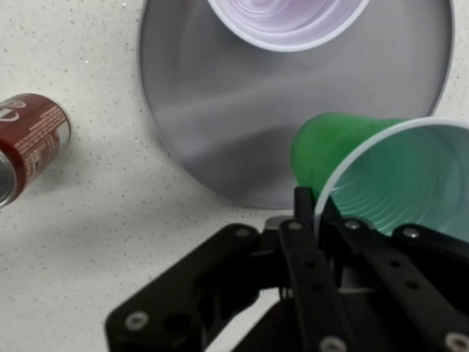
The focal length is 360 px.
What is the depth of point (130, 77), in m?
0.302
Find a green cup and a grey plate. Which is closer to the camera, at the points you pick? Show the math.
Green cup: pixel (423, 171), depth ≈ 20.0 cm
Grey plate: pixel (234, 94), depth ≈ 31.4 cm
Depths: 20.0 < 31.4
Closer: green cup
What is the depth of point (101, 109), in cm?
30.9
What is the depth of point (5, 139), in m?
0.219
